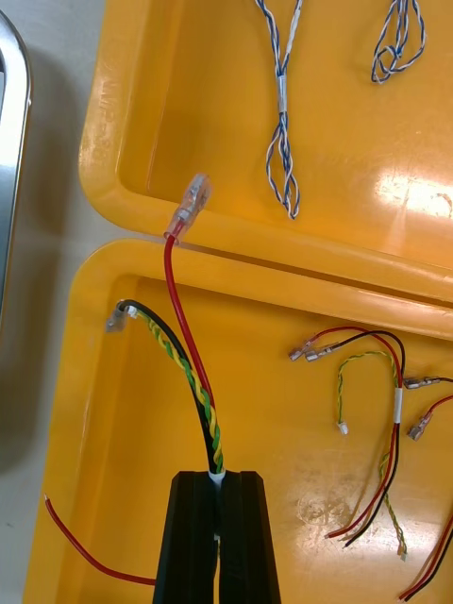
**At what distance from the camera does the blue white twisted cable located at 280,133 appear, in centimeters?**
21 cm

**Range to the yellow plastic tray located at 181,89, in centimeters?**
20 cm

